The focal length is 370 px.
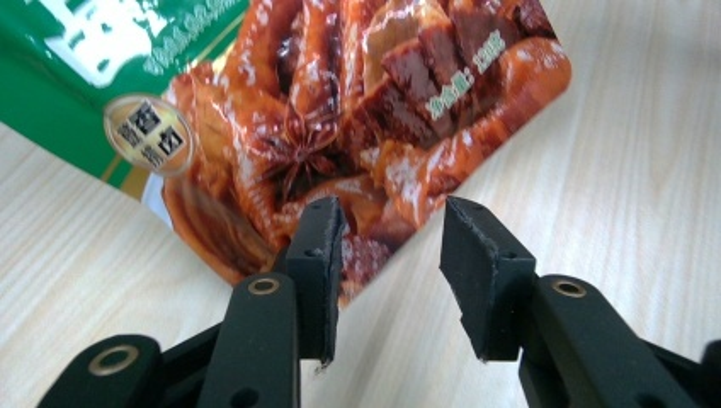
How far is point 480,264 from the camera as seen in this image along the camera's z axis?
0.078 meters

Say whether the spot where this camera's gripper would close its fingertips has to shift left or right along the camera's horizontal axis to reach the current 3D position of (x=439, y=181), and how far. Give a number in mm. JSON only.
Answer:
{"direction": "right", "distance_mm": 23}

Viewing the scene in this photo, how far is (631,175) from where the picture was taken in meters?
0.171

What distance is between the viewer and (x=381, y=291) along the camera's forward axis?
14.9 centimetres

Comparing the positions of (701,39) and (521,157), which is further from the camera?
(701,39)

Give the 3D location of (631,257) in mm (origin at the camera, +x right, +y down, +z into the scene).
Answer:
(113, 22, 153)

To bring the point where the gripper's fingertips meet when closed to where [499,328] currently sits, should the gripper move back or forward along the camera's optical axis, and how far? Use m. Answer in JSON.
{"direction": "back", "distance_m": 0.038}

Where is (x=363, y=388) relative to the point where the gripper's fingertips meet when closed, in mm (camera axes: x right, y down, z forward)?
(-9, 59, 20)

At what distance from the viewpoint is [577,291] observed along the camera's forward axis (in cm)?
6.7

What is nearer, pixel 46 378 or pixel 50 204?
pixel 46 378

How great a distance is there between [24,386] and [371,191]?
0.486 ft

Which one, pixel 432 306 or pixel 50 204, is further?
pixel 50 204

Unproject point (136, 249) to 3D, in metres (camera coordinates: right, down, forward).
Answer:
(-0.098, 0.020, 0.161)

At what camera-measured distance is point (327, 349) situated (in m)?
0.077

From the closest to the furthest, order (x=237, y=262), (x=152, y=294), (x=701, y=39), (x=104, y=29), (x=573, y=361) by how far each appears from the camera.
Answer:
(x=573, y=361) < (x=104, y=29) < (x=237, y=262) < (x=152, y=294) < (x=701, y=39)

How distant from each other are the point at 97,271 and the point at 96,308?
1.6 cm

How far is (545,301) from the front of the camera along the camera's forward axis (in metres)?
0.064

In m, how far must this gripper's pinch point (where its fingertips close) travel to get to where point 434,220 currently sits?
0.054

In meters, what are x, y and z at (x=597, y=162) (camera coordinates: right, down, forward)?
(0.113, -0.020, 0.174)

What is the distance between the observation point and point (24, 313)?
14.9 centimetres

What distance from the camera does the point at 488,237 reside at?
0.078 metres

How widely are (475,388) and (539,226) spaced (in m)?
0.073

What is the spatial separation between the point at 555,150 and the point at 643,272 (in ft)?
0.213

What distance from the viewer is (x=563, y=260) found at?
0.501 feet

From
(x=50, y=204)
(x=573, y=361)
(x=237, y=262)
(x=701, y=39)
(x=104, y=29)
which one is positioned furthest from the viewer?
(x=701, y=39)

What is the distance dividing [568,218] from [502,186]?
0.031 m

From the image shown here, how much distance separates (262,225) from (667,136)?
0.196 meters
